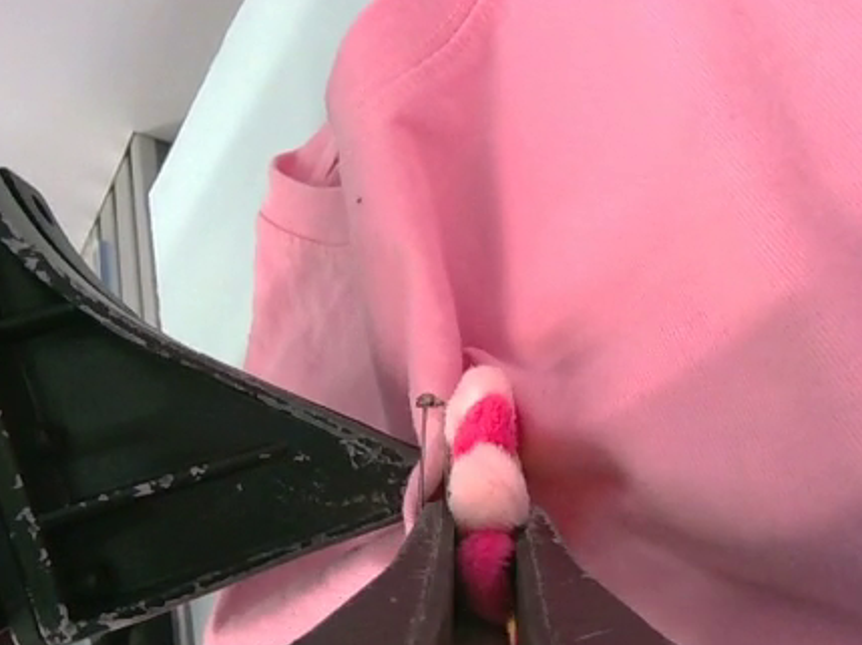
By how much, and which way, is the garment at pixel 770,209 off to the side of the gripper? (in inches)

Right 2 inches

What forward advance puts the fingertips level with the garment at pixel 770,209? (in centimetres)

3 centimetres

